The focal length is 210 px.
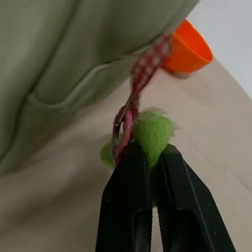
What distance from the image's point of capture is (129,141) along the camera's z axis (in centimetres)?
8.4

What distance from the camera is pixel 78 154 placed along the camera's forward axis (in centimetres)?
14.8

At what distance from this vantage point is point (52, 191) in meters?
0.124

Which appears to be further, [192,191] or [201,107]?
[201,107]

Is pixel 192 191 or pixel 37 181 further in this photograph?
pixel 37 181

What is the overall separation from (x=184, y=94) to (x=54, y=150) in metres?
0.246

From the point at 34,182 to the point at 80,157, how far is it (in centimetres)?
3.6

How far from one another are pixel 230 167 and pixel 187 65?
6.15 inches

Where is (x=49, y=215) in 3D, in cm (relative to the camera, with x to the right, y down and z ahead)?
(-4.3, 5.0, 11.6)

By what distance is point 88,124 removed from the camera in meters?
0.168

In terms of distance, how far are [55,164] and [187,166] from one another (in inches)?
3.58

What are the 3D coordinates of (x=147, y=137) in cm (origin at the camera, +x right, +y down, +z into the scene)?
(0.8, 0.4, 7.9)

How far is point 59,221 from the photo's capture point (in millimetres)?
117

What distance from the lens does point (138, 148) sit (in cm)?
7.8

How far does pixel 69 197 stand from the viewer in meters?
0.127

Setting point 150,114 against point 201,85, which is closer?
point 150,114

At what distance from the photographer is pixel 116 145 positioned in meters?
0.093
